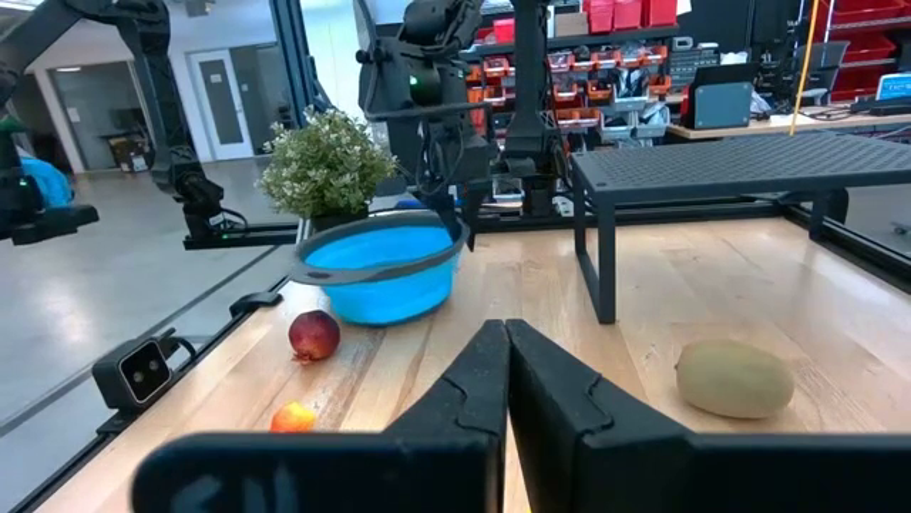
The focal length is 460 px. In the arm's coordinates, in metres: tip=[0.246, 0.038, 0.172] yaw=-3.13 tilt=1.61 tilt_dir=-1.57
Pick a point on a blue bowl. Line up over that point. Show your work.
Blue bowl: pixel (380, 272)
Spot straight below the gripper: below the picture
Error right in the picture ≈ -0.091 m
Error up in the picture ≈ 0.301 m
Picture right, in the arm's axes = (cos(yaw), sin(yaw)) = (cos(-3.13), sin(-3.13)) = (-1.000, -0.012)
Picture up, in the arm's axes = (-sin(yaw), cos(yaw)) = (0.012, -1.000)
Move = error right × picture right + error up × picture up = -0.091 × (-1.000, -0.012) + 0.301 × (0.012, -1.000) = (0.095, -0.300) m
Goal = tip + move = (0.246, 0.038) + (0.095, -0.300) = (0.341, -0.262) m
Length of the move = √(0.095² + (-0.300)²) = 0.315 m
Lined up before moving (within 0.02 m)? 0.315 ≥ 0.02, so no
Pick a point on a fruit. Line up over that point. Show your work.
Fruit: pixel (735, 382)
Spot straight below the gripper: below the picture
Error right in the picture ≈ 0.163 m
Error up in the picture ≈ 0.168 m
Picture right, in the arm's axes = (cos(yaw), sin(yaw)) = (cos(-3.13), sin(-3.13)) = (-1.000, -0.012)
Picture up, in the arm's axes = (-sin(yaw), cos(yaw)) = (0.012, -1.000)
Move = error right × picture right + error up × picture up = 0.163 × (-1.000, -0.012) + 0.168 × (0.012, -1.000) = (-0.161, -0.170) m
Goal = tip + move = (0.246, 0.038) + (-0.161, -0.170) = (0.085, -0.132) m
Length of the move = √((-0.161)² + (-0.170)²) = 0.234 m
Lined up before moving (within 0.02 m)? 0.234 ≥ 0.02, so no
